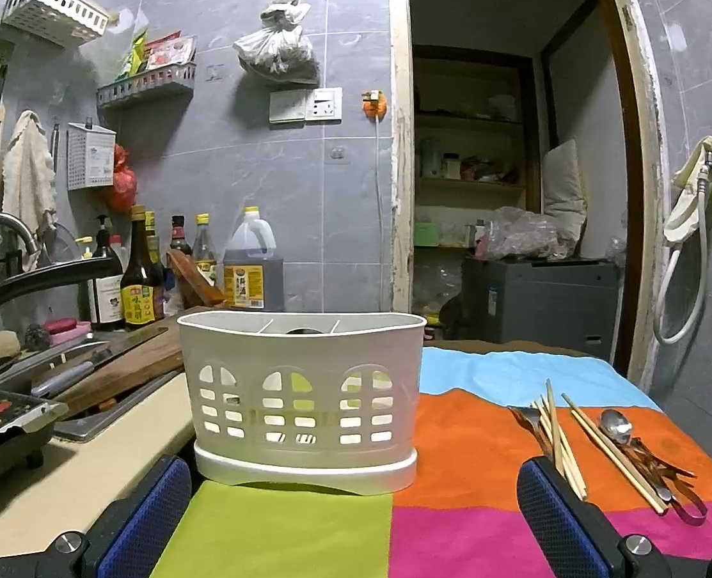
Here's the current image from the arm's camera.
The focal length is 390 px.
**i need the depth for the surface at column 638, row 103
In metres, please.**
0.833 m

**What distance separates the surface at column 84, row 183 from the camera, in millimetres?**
724 mm

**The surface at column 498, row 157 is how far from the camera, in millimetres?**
2087 mm

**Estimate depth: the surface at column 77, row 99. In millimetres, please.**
712 mm

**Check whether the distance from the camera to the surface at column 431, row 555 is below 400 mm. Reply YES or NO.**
YES

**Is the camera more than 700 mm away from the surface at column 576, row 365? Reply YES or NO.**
NO

